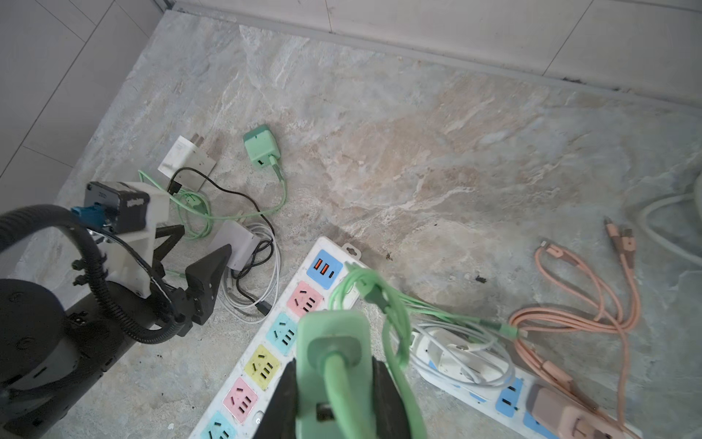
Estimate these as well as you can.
**Would the power strip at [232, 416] be in the half of this photo touching the neighbouring image if the neighbour went on the right?**
no

**Is the power strip lost if only the left half of the frame is kept?**
no

**If the photo were read like a map with north at the top, which of the power strip or the plug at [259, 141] would be further south?**
the power strip

